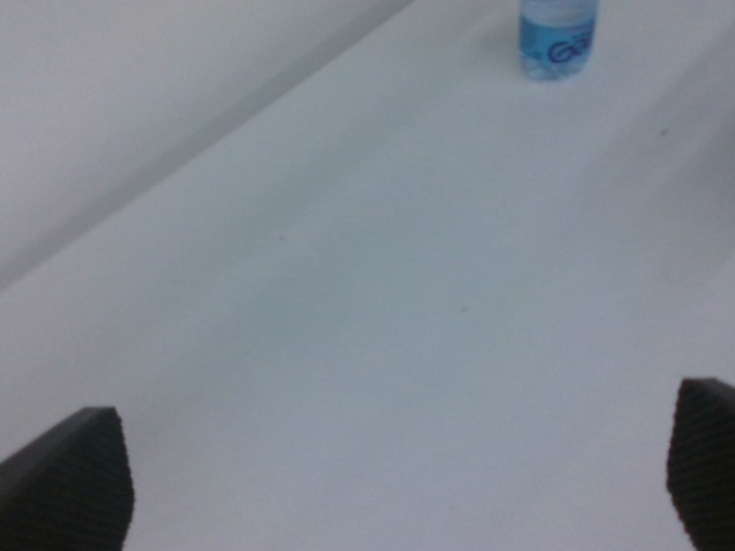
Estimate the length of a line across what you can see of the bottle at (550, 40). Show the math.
Actual size ≈ 5.9 cm
Endpoints: (519, 40), (591, 40)
Size in the image = 591 - 519 = 72 px
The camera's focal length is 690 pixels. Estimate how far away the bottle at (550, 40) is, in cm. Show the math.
Distance from the camera = focal length × actual size / size in the image = 690 × 5.9 / 72 = 56.5 cm
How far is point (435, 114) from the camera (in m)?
0.597
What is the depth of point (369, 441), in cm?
44.7
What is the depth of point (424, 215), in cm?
54.0
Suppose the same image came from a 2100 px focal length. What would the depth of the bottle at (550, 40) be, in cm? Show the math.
Distance from the camera = focal length × actual size / size in the image = 2100 × 5.9 / 72 = 172.1 cm
